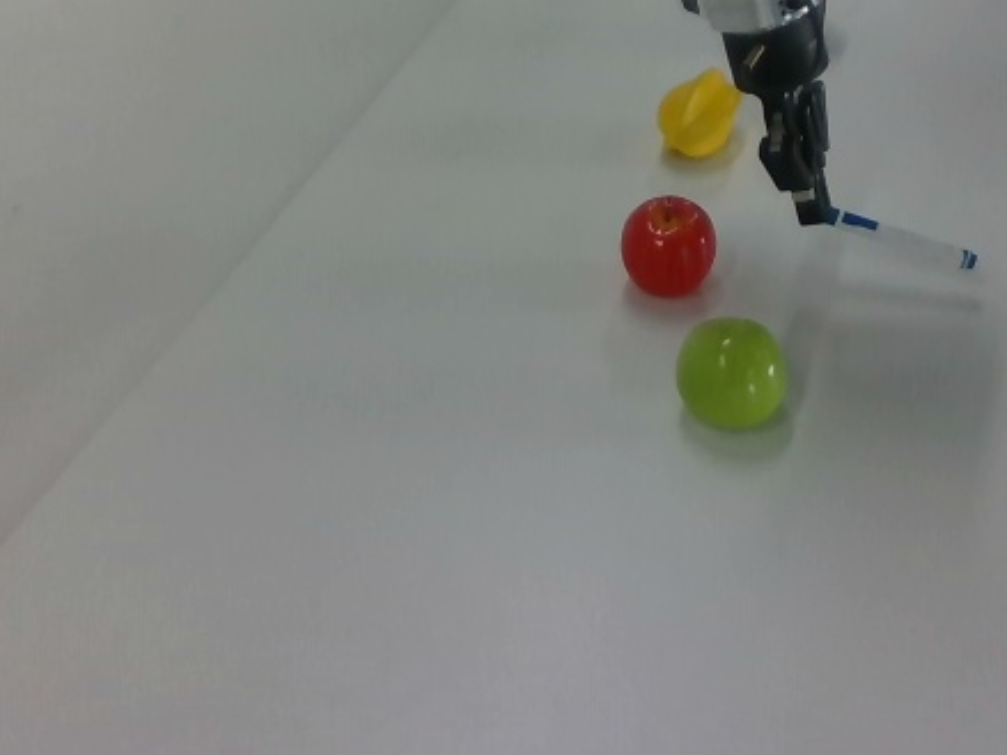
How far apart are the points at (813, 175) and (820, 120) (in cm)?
4.6
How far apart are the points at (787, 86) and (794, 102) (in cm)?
2.2
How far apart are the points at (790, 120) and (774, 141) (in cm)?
2.1
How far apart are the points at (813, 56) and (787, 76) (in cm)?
2.5
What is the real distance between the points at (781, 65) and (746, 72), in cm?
2.8
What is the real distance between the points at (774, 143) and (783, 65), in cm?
5.9
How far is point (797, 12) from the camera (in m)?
1.036
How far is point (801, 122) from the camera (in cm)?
109.0
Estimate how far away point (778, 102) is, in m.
1.070
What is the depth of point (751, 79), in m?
1.073
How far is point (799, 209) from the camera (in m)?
1.127
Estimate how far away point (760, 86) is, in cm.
107.0
